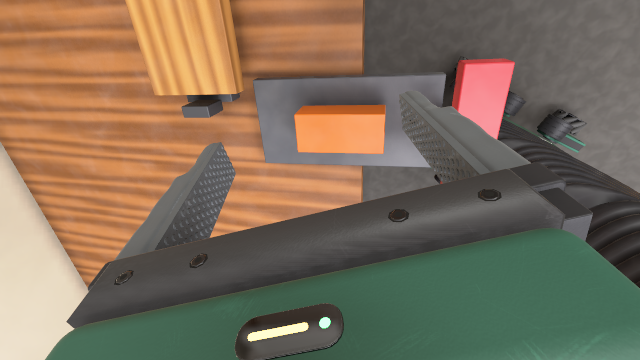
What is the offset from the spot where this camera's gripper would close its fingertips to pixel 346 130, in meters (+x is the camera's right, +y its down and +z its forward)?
(0.046, -0.049, 0.272)

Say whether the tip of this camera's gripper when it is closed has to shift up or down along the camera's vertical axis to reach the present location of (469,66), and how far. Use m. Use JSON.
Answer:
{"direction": "up", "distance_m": 0.088}

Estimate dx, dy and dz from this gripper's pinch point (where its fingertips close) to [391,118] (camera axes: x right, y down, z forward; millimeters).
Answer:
(126, -77, 317)

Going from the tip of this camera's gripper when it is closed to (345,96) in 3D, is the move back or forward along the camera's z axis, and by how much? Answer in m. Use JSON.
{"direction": "forward", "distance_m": 0.315}

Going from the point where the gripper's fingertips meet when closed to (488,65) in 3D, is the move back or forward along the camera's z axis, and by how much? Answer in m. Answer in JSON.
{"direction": "forward", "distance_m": 0.112}

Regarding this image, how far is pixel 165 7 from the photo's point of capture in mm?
431

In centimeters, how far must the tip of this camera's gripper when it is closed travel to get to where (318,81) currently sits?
34.1

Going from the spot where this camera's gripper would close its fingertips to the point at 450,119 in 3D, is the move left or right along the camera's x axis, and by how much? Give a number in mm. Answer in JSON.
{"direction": "right", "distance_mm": 60}

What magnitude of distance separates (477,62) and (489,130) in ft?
0.244

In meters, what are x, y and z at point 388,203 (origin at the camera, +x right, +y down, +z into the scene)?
(0.017, 0.006, 0.073)

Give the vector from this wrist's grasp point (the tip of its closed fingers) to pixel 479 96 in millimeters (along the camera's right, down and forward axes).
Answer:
(173, -61, 127)

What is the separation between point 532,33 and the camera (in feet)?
3.749

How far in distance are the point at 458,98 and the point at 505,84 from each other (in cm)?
4.5

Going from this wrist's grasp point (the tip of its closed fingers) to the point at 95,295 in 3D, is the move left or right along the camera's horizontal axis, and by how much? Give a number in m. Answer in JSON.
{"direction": "left", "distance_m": 0.051}

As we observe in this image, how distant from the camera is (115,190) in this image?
0.741 meters

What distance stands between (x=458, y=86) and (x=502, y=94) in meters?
0.043

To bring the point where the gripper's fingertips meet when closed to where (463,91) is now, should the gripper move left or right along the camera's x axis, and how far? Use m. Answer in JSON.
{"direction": "right", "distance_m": 0.156}

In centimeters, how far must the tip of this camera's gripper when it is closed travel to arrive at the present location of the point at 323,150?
29.7

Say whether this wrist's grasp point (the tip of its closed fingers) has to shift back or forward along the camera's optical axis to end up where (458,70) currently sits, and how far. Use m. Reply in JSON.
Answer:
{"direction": "forward", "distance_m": 0.138}

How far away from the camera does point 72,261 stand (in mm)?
922
